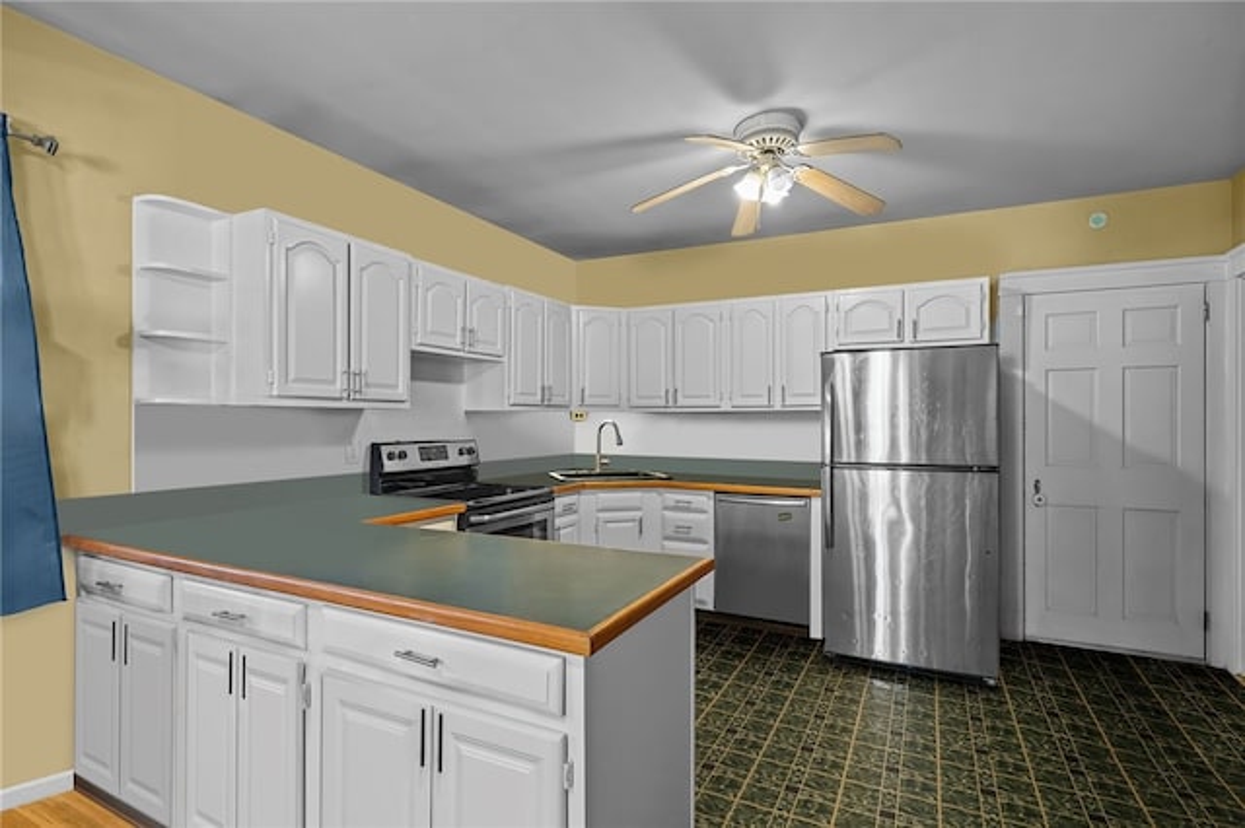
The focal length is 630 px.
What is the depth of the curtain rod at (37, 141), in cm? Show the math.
Endpoints: (9, 131), (58, 152)
Physical span ≈ 17.0 cm
Span in the image = √((58 - 9)² + (152 - 131)²) = 53 px
Distance from the camera = focal length × physical span / span in the image = 630 × 17.0 / 53 = 202.1 cm
